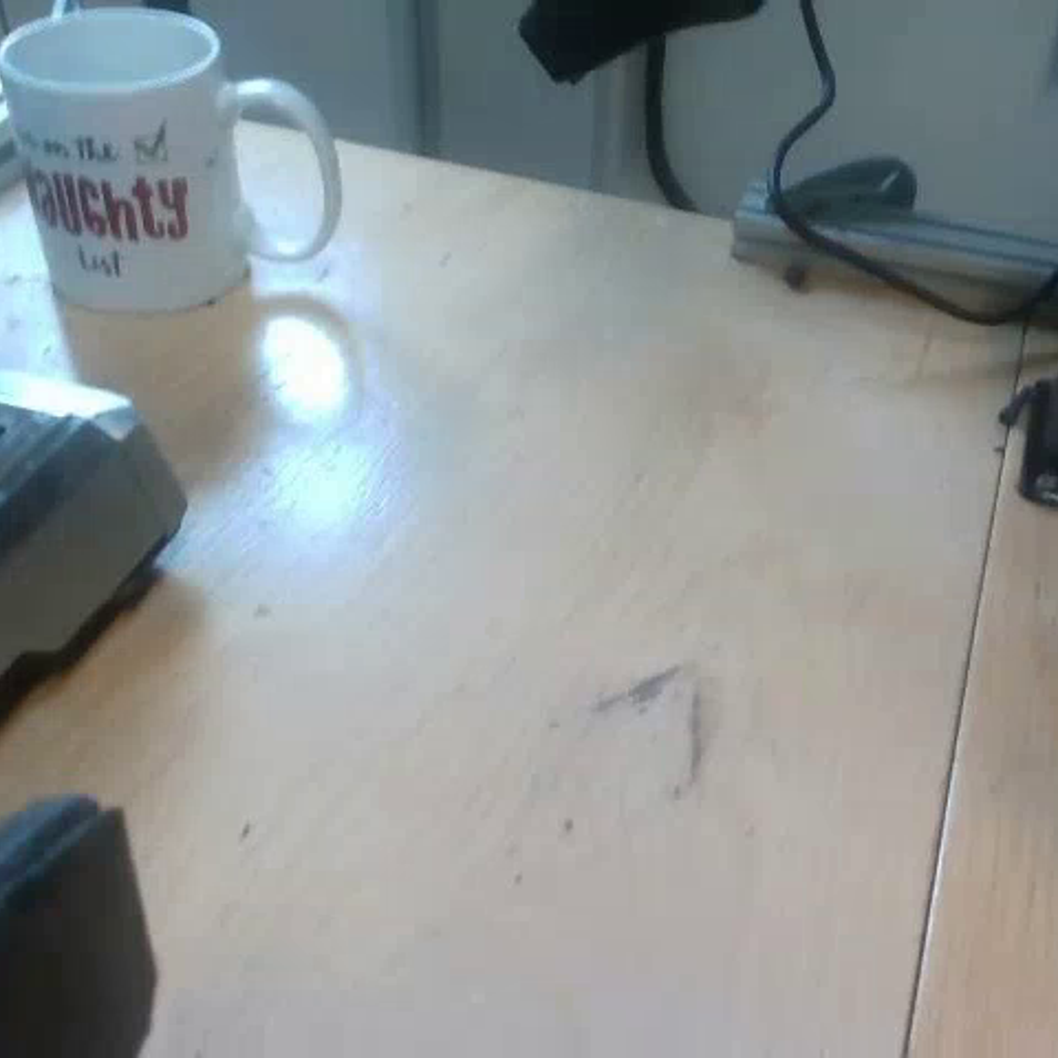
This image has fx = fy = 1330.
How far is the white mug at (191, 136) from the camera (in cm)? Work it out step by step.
True span ≈ 11.2 cm
Endpoints: (28, 179), (314, 105)
Span in the image = √((314 − 28)² + (179 − 105)²) = 295 px
Distance from the camera = focal length × true span ÷ span in the image = 1330 × 11.2 ÷ 295 = 50.5 cm
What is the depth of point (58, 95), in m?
0.486
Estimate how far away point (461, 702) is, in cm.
38.8
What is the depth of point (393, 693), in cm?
38.9
